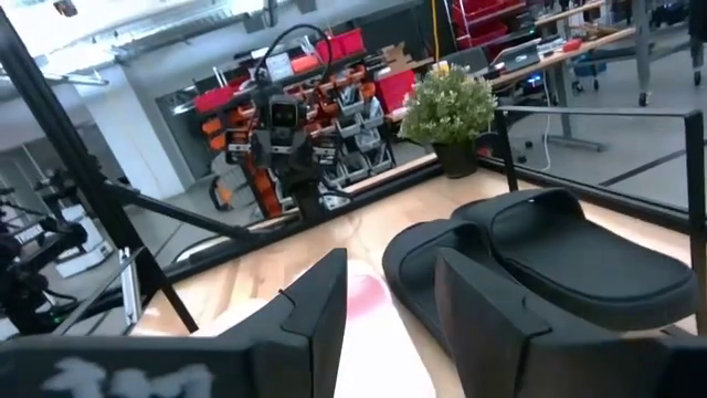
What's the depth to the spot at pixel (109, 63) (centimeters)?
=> 451.8 cm
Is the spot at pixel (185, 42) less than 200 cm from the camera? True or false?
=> false
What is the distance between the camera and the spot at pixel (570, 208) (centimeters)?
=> 33.5 cm
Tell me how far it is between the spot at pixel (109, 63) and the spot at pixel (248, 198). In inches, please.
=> 133.1 in
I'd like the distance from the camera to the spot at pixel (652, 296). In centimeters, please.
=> 22.6 cm
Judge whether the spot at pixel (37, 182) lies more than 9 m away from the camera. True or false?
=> false
